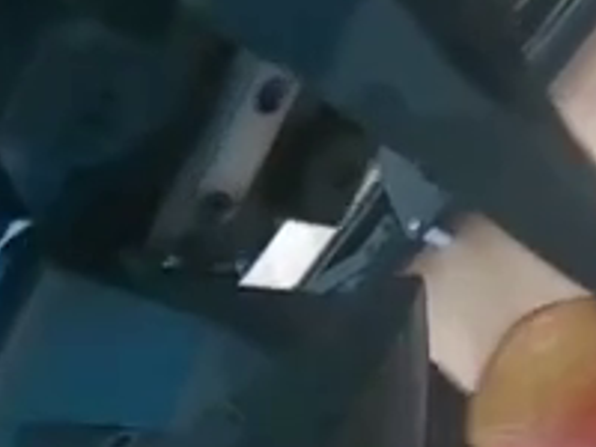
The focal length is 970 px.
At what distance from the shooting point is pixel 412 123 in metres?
0.130

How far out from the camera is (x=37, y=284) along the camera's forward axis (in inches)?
6.05

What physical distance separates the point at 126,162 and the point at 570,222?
0.247 ft

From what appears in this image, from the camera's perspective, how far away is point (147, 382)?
0.154 m

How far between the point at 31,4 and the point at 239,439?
10.8 cm

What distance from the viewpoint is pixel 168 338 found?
150mm

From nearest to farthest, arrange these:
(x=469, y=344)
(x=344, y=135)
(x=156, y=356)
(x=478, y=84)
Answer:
(x=478, y=84) < (x=156, y=356) < (x=344, y=135) < (x=469, y=344)

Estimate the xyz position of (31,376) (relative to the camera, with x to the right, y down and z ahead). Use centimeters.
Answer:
(-3.8, 2.3, 15.9)

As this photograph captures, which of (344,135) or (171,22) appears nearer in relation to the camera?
(171,22)

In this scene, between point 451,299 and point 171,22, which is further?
point 451,299

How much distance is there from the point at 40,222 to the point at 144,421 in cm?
3.5

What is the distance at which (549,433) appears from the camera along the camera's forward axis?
120mm

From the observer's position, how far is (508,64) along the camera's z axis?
12.8 centimetres

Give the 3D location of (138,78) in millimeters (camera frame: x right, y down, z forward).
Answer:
(-24, -23, 161)

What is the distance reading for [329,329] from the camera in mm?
92

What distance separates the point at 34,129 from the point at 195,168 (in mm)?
24

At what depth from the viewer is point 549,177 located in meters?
0.119
